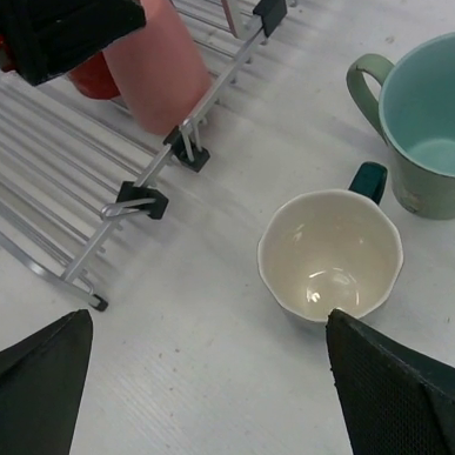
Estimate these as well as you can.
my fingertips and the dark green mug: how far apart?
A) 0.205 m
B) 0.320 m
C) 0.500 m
A
